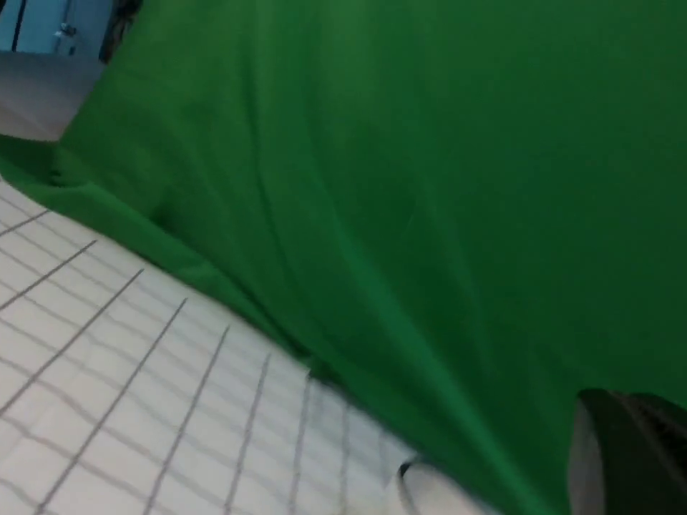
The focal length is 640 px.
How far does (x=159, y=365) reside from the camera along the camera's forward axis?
49.0 centimetres

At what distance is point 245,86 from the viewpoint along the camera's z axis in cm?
62.5

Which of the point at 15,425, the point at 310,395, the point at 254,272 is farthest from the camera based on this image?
the point at 254,272

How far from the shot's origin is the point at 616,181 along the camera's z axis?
65.0cm

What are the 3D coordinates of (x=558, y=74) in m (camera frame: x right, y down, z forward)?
(0.211, -0.181, 0.629)

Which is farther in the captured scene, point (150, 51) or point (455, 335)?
point (455, 335)

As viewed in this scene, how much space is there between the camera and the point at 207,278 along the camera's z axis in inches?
25.45

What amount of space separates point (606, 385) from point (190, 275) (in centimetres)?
45.8

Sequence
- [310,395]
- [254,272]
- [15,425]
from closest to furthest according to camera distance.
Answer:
1. [15,425]
2. [310,395]
3. [254,272]

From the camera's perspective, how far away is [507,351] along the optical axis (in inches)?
27.05

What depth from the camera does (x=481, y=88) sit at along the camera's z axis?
634 millimetres

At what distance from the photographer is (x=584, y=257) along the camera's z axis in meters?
0.667

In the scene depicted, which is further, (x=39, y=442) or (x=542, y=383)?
(x=542, y=383)

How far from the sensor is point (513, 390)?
695 millimetres

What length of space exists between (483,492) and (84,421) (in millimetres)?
457

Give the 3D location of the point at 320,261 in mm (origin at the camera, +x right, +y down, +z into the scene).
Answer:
(-24, 4, 659)

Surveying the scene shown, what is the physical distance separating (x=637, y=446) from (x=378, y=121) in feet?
1.895

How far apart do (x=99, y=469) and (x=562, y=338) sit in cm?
49.1

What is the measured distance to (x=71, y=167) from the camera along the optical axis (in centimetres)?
63.1

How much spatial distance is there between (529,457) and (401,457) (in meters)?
0.179

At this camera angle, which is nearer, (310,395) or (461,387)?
(310,395)

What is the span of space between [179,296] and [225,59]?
0.743 feet

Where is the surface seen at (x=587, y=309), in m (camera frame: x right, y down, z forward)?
(0.262, 0.056, 0.679)
